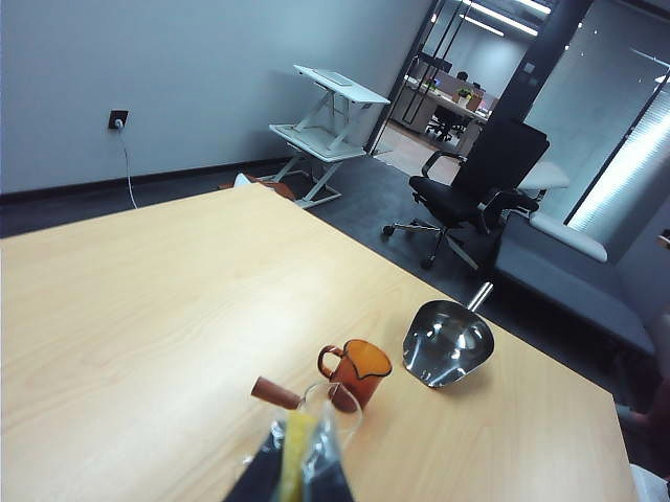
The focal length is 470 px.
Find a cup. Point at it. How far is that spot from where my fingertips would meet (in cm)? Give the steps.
Where the fingertips would meet: pixel (297, 442), depth ≈ 9.5 cm
Cup: pixel (363, 365), depth ≈ 51.7 cm
Ahead = object depth - fingertip depth = 51.7 - 9.5 = 42.2 cm
Right of the fingertips ≈ 3.1 cm
Down from the fingertips ≈ 8.6 cm
Total distance = √(ahead² + right² + down²) = √(42.2² + 3.1² + 8.6²) = 43.2 cm
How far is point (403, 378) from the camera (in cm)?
63.4
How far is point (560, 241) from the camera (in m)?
4.12
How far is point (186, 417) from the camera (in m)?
0.44
